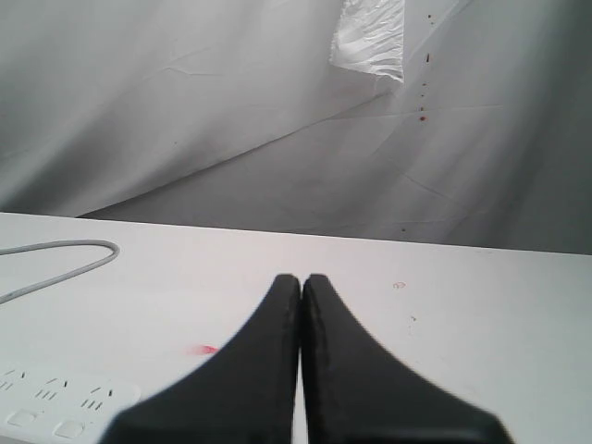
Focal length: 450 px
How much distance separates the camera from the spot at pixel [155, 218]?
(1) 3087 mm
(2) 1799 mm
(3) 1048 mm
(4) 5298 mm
(3)
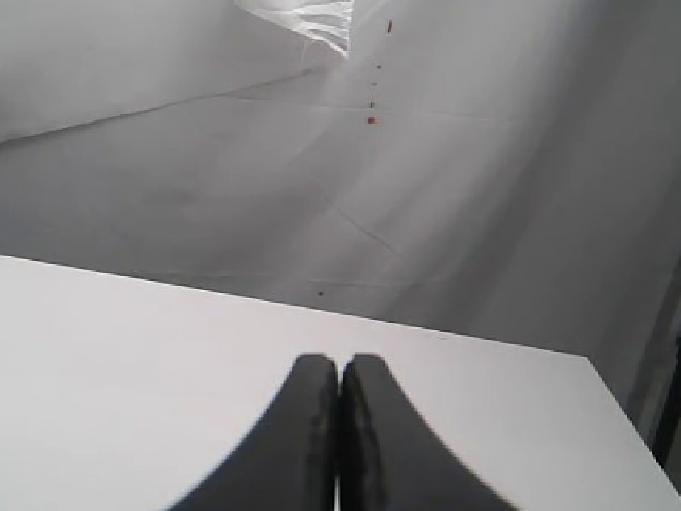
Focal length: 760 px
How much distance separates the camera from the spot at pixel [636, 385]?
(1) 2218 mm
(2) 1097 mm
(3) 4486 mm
(2)
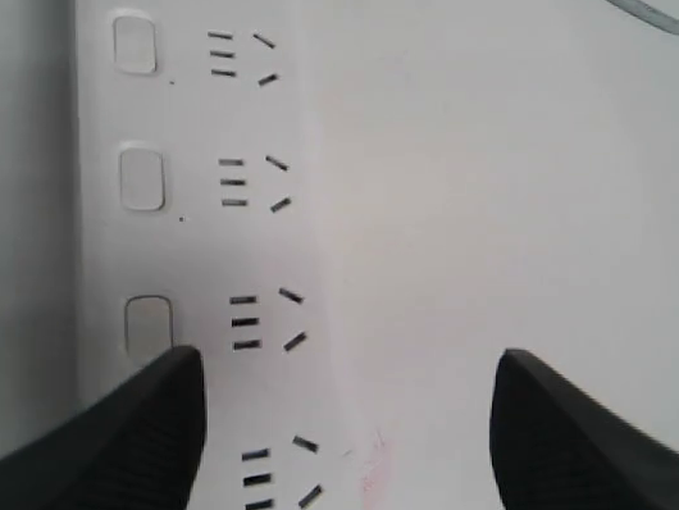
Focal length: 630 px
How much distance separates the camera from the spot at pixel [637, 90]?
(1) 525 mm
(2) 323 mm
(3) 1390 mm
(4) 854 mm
(2)
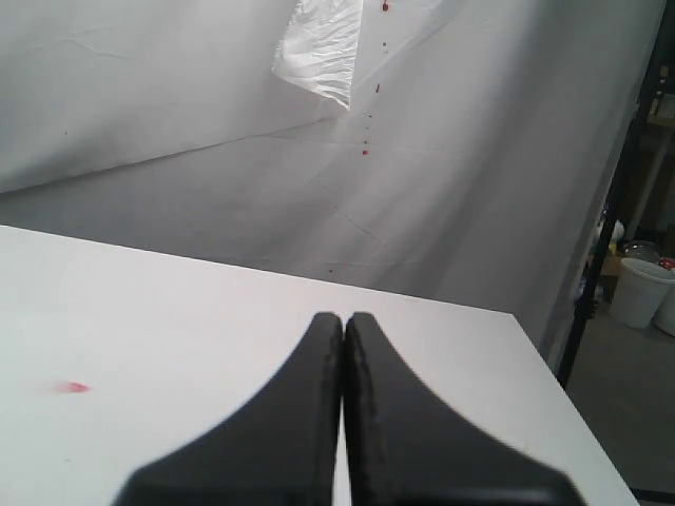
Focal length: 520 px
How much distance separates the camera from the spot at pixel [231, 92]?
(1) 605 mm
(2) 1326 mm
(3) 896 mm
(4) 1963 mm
(3)
